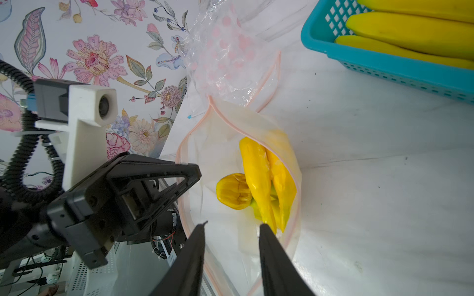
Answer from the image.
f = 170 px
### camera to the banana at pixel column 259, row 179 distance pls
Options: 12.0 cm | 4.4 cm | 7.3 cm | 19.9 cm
19.9 cm

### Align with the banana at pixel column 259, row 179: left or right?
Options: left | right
right

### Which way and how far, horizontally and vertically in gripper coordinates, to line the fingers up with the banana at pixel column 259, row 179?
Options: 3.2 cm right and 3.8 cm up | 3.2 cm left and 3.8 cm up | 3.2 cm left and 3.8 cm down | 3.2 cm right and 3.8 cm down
3.2 cm right and 3.8 cm down

